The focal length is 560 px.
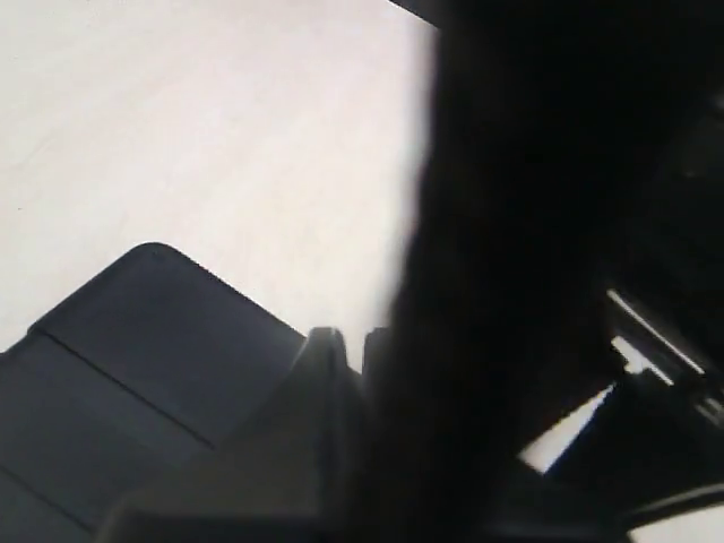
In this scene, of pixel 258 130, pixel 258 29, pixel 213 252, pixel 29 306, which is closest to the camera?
pixel 29 306

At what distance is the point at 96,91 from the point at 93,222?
13.0cm

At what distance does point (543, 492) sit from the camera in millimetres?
60

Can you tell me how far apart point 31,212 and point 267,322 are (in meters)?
0.17

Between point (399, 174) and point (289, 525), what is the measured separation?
416 millimetres

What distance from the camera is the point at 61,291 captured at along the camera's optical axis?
0.27m

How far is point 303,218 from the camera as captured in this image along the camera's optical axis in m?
0.37

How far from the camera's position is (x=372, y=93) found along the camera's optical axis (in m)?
0.54

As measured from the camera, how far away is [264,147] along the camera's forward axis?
0.41 meters

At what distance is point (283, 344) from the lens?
21.0 cm

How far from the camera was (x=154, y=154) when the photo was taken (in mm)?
364

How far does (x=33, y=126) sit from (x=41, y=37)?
10.7 cm

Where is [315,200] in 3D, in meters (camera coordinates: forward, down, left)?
(0.391, -0.032, 0.031)

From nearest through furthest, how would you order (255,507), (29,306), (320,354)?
1. (255,507)
2. (320,354)
3. (29,306)

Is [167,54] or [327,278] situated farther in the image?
[167,54]

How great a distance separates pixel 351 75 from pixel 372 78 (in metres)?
0.03

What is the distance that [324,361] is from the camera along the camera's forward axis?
0.322 ft

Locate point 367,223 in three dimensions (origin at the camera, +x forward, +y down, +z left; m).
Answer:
(0.394, -0.016, -0.005)

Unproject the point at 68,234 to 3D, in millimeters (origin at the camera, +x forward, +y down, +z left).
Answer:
(295, -6, 153)

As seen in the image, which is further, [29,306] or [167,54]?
[167,54]

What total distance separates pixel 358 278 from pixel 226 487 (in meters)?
0.29

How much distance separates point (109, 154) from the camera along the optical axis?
34.9 centimetres

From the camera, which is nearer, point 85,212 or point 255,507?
point 255,507
